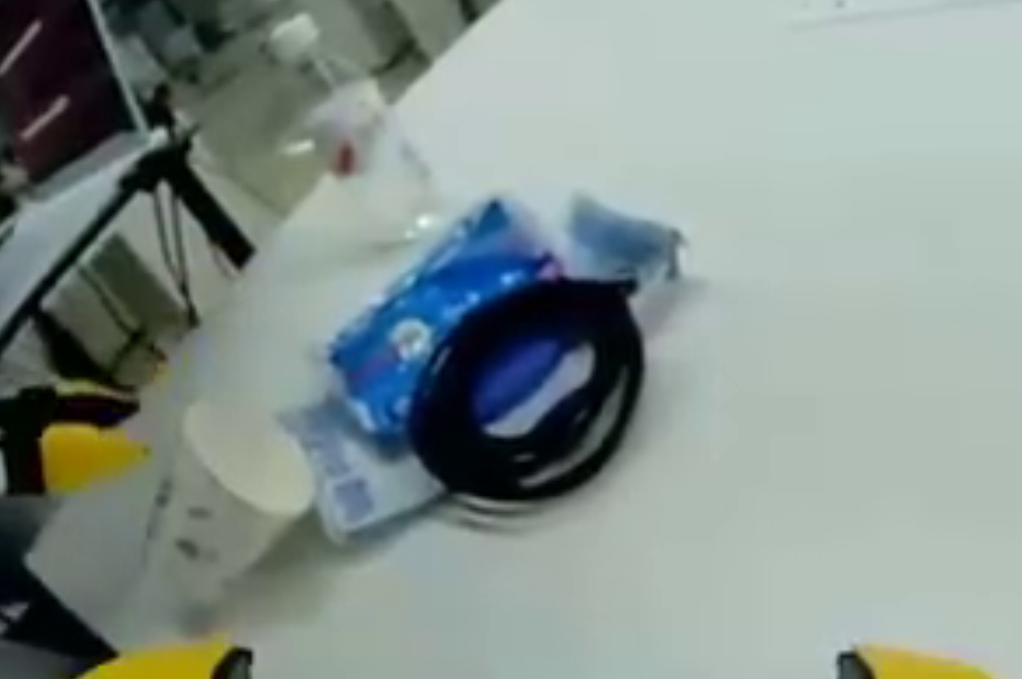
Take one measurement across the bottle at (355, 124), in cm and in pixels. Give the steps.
Real size ≈ 6.1 cm
Edge pixels: (311, 152), (385, 106)
Size in the image = √((385 − 311)² + (152 − 106)²) = 87 px
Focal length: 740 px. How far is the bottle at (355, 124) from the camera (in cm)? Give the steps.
Depth = focal length × real size ÷ size in the image = 740 × 6.1 ÷ 87 = 51.9 cm
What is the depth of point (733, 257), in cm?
35.7
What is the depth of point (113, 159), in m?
0.623
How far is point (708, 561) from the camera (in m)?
0.241
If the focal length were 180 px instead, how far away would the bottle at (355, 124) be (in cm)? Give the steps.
Depth = focal length × real size ÷ size in the image = 180 × 6.1 ÷ 87 = 12.6 cm
